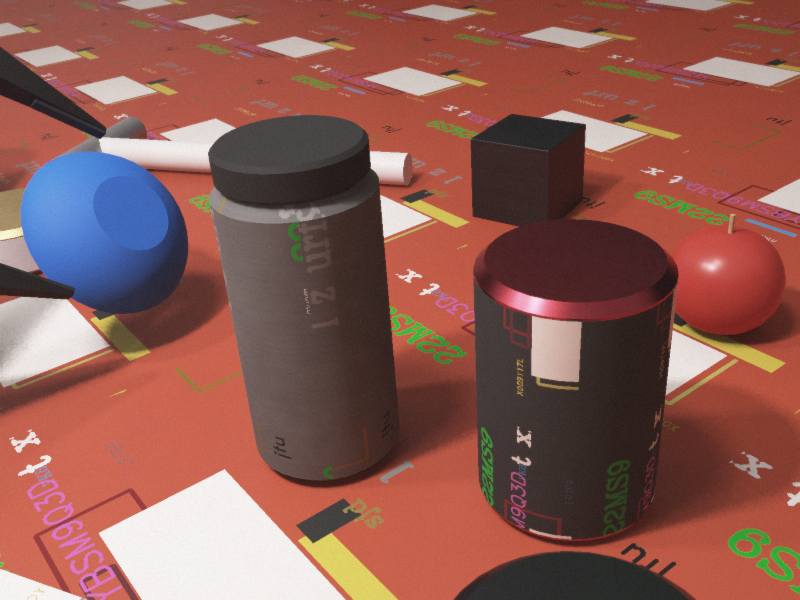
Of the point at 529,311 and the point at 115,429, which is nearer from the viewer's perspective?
the point at 529,311

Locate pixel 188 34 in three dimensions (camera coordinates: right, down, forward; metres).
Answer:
(-0.296, -0.372, 1.196)

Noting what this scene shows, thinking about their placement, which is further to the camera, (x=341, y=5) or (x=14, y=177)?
(x=341, y=5)

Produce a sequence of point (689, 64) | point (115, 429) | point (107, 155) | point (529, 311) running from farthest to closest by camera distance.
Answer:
point (689, 64) → point (107, 155) → point (115, 429) → point (529, 311)

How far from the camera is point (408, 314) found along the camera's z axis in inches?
19.66

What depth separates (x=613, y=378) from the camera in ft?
0.97

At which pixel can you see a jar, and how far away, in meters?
(308, 291), 0.325 meters

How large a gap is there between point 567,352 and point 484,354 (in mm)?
38

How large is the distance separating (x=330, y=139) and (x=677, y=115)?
1.747 feet

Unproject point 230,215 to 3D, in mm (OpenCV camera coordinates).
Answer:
(-63, -31, 318)

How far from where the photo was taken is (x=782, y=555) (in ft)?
1.07

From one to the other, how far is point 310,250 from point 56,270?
0.607 feet

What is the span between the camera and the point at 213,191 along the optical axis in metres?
0.34

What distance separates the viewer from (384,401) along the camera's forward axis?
37.1 cm

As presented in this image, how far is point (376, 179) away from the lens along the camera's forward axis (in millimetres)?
338

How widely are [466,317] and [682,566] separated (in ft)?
0.67

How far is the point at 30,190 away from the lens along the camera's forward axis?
44.4 cm

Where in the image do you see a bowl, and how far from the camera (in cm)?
(105,231), 44.0 cm

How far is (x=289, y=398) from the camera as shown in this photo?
0.35 m
